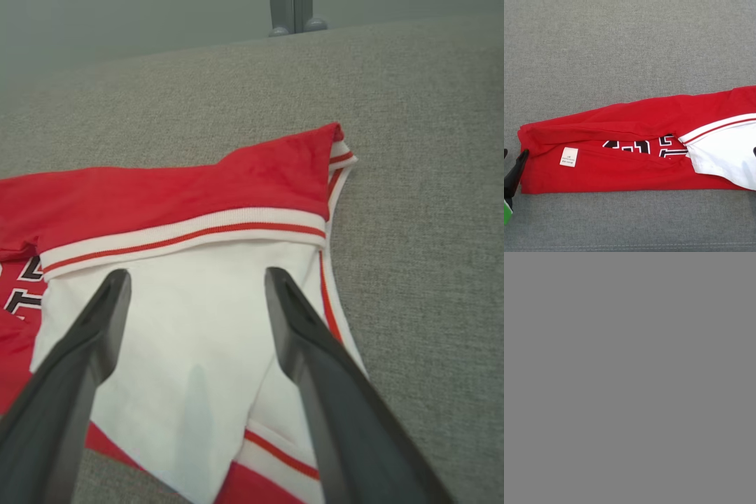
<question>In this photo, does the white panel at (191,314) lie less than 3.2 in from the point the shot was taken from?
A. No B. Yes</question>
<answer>A</answer>
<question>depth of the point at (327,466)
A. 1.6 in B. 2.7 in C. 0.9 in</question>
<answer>B</answer>
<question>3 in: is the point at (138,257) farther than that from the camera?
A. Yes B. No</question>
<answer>A</answer>
